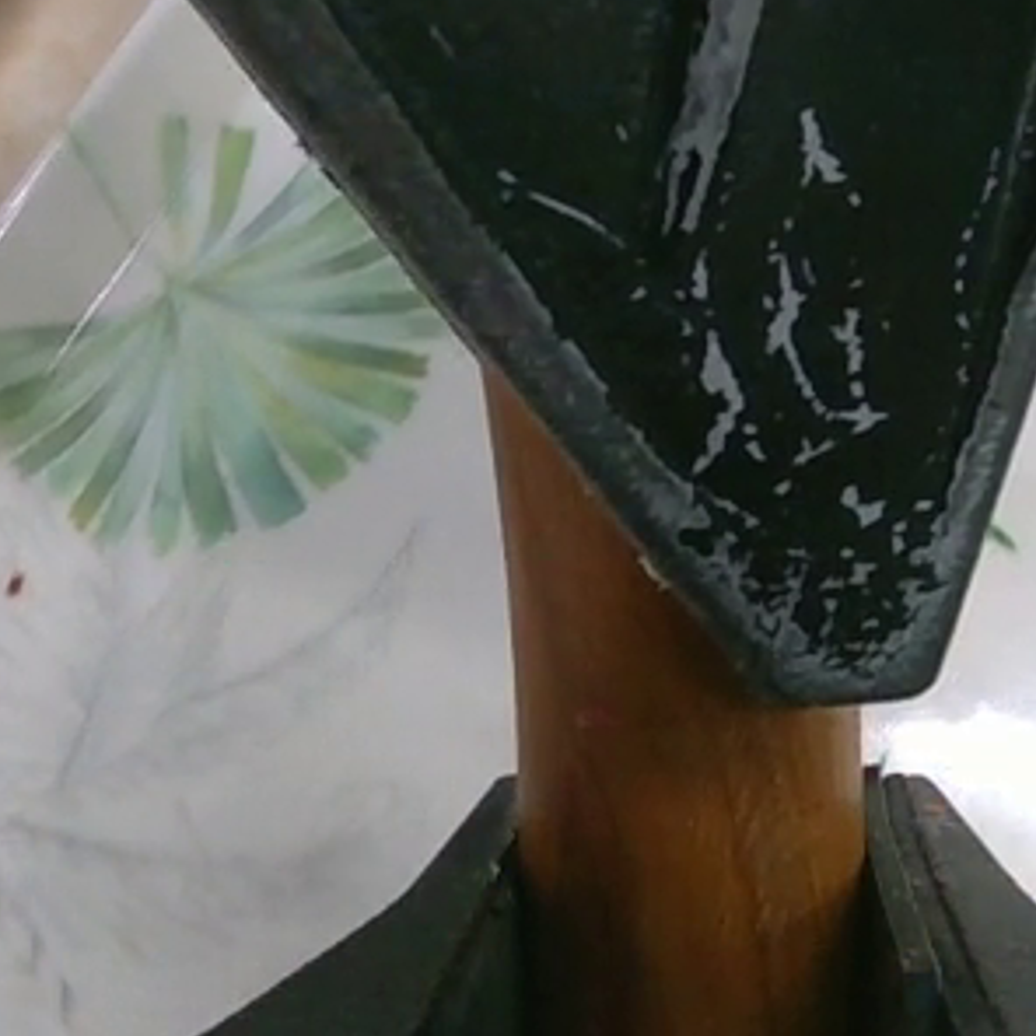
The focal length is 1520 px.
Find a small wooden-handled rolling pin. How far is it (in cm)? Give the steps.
Position in the image: (684, 782)
Edges: (521, 784), (859, 761)
Size in pixels = sqrt((859 - 521)^2 + (784 - 761)^2) = 339 px
Real size: about 2.5 cm
Depth = focal length * real size / size in pixels = 1520 * 2.5 / 339 = 11.2 cm
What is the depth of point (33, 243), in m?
0.231
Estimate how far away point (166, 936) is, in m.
0.200
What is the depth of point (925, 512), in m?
0.089
